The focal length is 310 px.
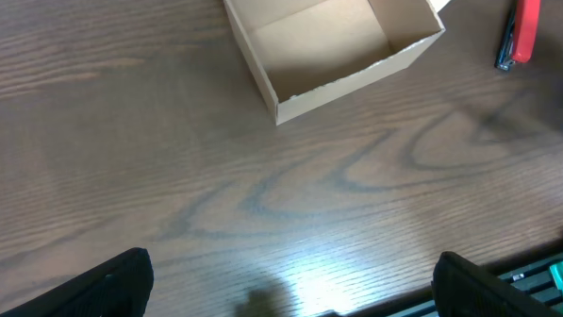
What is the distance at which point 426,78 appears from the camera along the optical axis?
1.319 ft

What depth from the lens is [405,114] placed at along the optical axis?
396 mm

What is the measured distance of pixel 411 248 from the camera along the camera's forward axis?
0.376 meters

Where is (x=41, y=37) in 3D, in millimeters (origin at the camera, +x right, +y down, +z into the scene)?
(-312, -158, 403)

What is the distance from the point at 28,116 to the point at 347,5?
437 mm

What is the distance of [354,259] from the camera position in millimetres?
374

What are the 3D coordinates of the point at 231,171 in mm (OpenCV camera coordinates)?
(-62, 16, 385)

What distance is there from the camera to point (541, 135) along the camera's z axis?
395mm

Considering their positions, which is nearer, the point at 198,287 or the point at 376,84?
the point at 198,287

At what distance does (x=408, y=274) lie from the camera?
0.373m

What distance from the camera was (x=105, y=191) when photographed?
15.00 inches

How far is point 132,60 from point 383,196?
0.367m

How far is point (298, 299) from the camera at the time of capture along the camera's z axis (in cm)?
36.8

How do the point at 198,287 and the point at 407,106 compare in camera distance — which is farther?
the point at 407,106

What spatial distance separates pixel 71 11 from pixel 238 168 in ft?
0.997

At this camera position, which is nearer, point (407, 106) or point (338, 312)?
point (338, 312)

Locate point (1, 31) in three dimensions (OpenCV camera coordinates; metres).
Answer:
(-0.361, -0.164, 0.404)

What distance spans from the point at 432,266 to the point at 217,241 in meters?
0.268

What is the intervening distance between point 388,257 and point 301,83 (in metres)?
0.245

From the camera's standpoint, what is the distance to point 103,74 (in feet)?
1.307

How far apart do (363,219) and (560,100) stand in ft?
1.042
